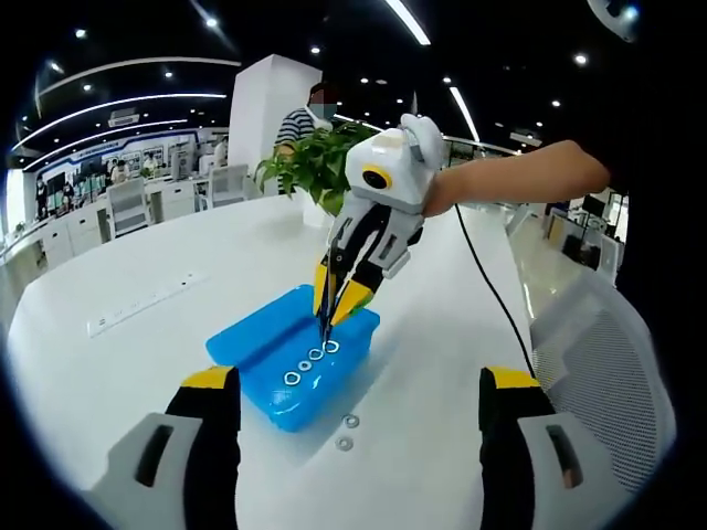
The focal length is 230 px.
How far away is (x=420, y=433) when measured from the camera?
0.182m

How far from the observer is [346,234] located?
0.231 meters

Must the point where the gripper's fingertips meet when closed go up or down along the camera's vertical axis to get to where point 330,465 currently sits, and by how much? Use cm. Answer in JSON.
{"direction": "down", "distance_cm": 11.6}

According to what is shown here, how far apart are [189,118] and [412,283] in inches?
236.54

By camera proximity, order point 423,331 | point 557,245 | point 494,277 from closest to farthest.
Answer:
point 423,331 < point 494,277 < point 557,245

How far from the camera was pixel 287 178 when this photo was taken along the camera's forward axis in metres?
0.632

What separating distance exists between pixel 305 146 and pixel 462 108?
4819 mm

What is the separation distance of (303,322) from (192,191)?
2481 millimetres

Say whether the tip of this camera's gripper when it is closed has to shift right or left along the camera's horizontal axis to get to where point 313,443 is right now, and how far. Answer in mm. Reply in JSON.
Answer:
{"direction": "left", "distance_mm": 45}

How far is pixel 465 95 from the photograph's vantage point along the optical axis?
3197 mm

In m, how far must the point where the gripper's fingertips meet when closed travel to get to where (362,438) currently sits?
0.121

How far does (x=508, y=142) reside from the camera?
4289 mm

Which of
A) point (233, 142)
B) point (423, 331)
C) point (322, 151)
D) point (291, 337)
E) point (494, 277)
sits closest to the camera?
point (291, 337)

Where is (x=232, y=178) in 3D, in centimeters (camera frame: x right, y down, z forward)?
(-139.7, -97.7, 220.2)

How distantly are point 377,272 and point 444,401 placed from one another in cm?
16.7

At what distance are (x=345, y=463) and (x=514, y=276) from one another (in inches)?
23.97

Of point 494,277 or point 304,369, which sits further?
point 494,277

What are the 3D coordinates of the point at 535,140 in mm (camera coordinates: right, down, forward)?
(4275, -3024, 3797)

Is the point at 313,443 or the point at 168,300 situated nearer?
the point at 313,443

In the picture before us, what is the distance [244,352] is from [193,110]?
601.8cm

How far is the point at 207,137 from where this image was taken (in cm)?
385.4

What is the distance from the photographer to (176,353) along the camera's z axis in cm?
22.1

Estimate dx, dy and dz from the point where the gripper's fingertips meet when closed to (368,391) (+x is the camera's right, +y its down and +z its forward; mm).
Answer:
(8, 79, 115)

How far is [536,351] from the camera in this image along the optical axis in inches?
12.17

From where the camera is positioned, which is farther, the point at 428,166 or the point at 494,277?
the point at 494,277

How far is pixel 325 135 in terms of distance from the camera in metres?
0.632

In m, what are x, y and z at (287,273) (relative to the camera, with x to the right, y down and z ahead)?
(-0.139, 0.014, 0.450)
